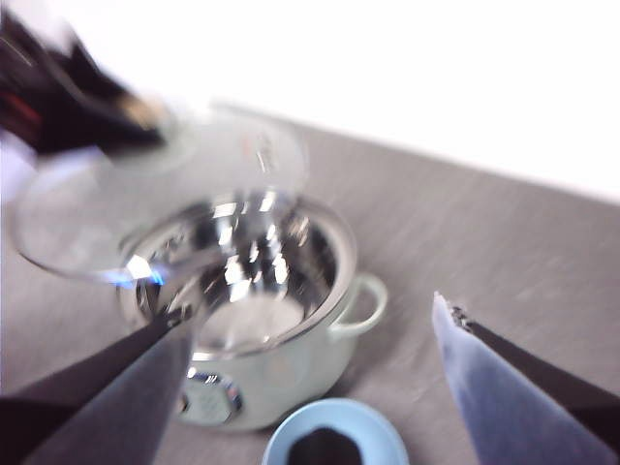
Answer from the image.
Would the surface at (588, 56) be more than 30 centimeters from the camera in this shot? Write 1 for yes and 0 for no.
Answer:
1
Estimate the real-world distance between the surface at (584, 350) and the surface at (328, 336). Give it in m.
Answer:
0.311
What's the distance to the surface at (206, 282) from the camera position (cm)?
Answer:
50.6
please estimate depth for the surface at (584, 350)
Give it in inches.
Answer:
19.5
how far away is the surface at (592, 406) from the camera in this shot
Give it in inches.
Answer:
2.4
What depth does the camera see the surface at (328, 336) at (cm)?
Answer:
39.1
